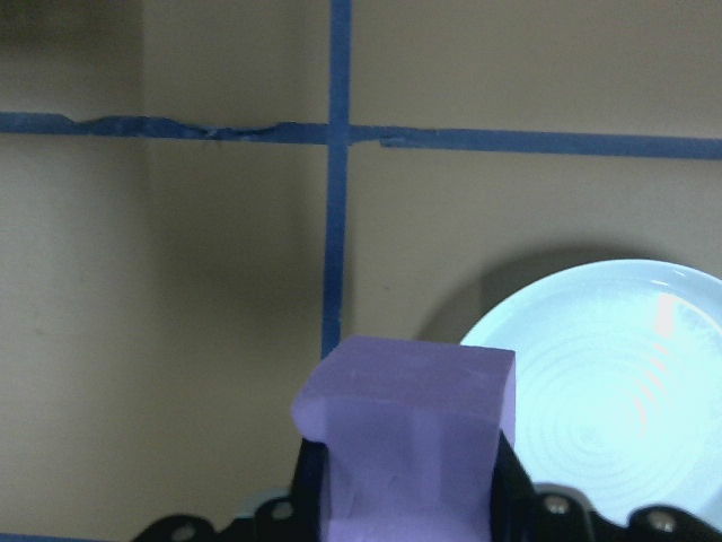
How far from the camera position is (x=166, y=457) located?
0.29m

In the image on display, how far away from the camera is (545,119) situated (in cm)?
24.7

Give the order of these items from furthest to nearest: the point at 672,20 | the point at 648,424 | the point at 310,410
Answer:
1. the point at 648,424
2. the point at 672,20
3. the point at 310,410

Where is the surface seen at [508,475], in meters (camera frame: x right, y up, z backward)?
(0.035, -0.051, -0.128)

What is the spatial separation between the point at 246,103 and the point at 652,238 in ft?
0.69

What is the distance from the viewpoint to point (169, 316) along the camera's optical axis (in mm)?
274

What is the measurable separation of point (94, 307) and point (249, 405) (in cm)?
9.7

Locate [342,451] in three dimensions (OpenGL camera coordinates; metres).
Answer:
(-0.006, -0.048, -0.138)

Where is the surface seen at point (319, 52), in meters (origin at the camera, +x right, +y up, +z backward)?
(-0.022, 0.103, -0.247)

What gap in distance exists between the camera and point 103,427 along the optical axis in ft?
0.94

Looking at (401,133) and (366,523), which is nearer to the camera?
(366,523)

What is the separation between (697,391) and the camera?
26.4cm

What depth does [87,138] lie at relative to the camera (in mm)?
259

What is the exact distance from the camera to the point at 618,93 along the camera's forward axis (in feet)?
0.80

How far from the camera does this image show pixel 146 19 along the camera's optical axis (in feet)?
0.82

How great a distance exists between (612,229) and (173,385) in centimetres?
24.1

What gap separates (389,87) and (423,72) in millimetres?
17

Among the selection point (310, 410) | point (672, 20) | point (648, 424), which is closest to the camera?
point (310, 410)

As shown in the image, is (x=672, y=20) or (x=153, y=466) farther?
(x=153, y=466)

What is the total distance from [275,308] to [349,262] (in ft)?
0.15

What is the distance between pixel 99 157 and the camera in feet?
0.86

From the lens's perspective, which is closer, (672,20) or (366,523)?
(366,523)

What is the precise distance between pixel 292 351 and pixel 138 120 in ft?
0.46
